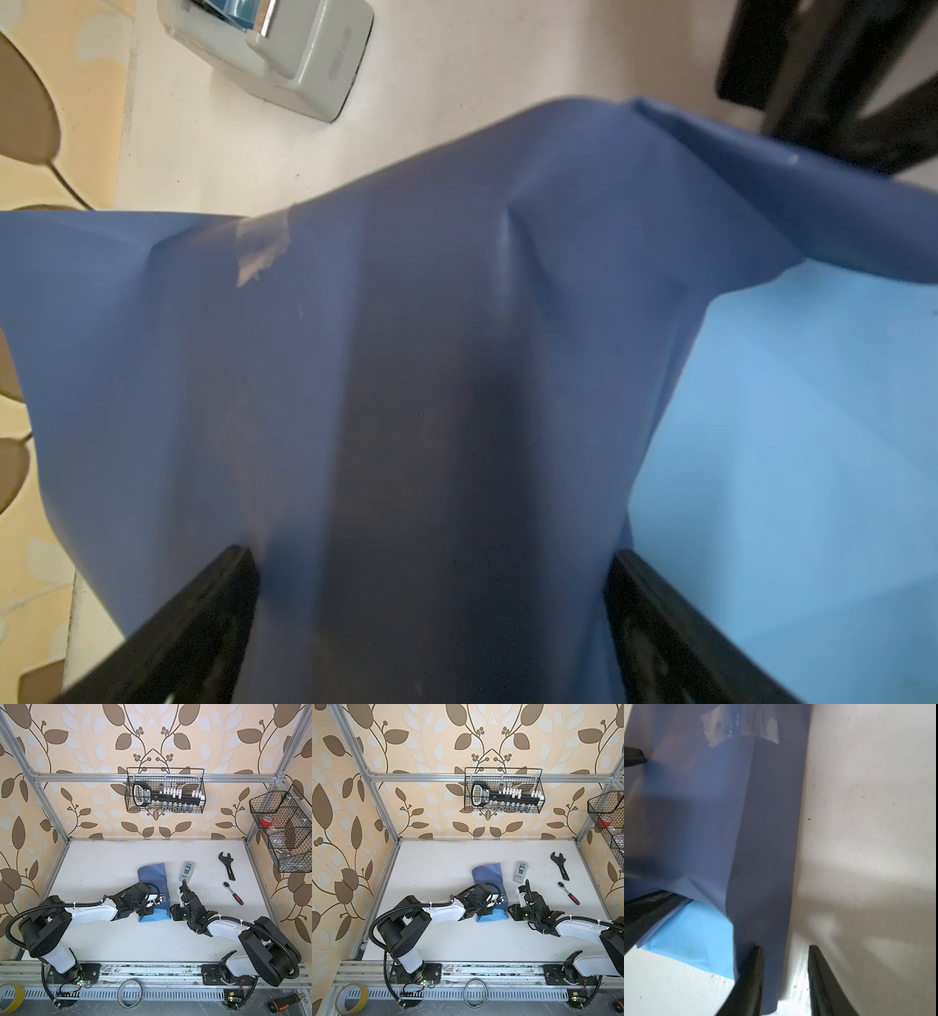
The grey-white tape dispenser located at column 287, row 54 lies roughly 19.9 cm from the fingertips.
